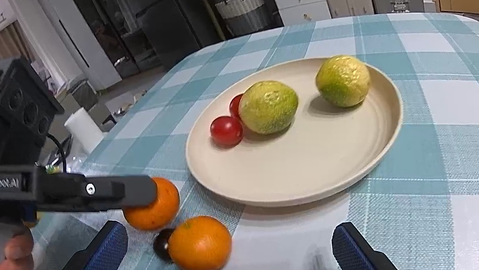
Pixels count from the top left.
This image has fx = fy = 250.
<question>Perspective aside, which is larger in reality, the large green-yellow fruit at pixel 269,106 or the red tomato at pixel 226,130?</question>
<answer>The large green-yellow fruit</answer>
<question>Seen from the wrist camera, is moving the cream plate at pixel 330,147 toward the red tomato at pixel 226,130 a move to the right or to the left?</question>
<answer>Left</answer>
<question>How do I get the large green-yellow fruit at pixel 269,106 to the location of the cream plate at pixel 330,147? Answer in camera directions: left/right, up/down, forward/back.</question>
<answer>5.1 centimetres right, 3.4 centimetres down, 0.8 centimetres back</answer>
